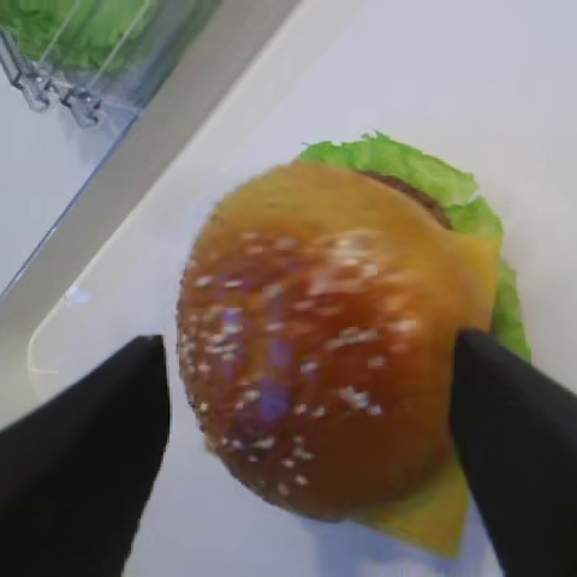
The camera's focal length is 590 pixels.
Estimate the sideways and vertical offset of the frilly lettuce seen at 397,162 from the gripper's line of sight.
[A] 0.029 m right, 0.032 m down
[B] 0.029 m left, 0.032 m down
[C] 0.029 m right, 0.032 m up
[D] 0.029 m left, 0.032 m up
C

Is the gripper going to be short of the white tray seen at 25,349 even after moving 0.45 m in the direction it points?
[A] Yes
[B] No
B

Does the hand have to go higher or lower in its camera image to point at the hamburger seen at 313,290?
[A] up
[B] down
A

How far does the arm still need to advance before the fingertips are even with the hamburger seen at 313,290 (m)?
0.016 m

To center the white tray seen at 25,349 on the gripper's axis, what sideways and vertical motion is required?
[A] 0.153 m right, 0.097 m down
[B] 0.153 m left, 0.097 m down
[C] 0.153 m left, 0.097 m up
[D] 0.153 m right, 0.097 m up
B

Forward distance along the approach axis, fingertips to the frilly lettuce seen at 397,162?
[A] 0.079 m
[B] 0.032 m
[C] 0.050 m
A

